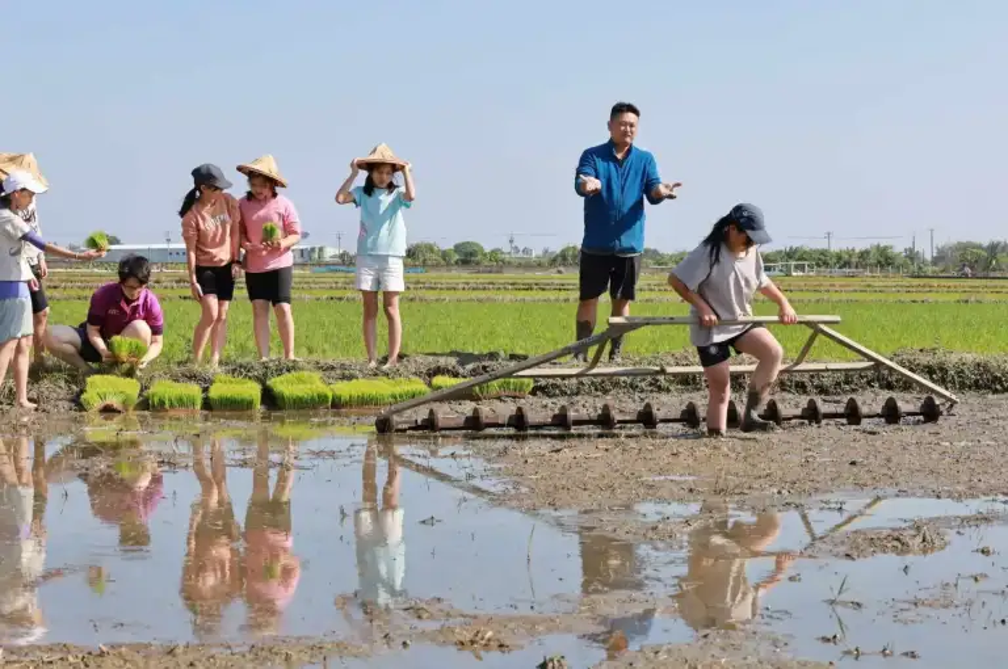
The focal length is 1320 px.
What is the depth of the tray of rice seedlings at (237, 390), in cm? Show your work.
Endpoints: (207, 391), (261, 395)
Physical size ≈ 36.8 cm
Size in pixels = √((261 − 207)² + (395 − 391)²) = 54 px
Depth = focal length × physical size ÷ size in pixels = 1320 × 36.8 ÷ 54 = 899.6 cm
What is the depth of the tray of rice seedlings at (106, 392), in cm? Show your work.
Endpoints: (81, 392), (139, 393)
Physical size ≈ 38.5 cm
Size in pixels = √((139 − 81)² + (393 − 392)²) = 58 px
Depth = focal length × physical size ÷ size in pixels = 1320 × 38.5 ÷ 58 = 876.2 cm
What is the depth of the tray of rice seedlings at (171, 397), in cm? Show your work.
Endpoints: (145, 395), (203, 395)
Physical size ≈ 38.4 cm
Size in pixels = 203 − 145 = 58 px
Depth = focal length × physical size ÷ size in pixels = 1320 × 38.4 ÷ 58 = 873.9 cm
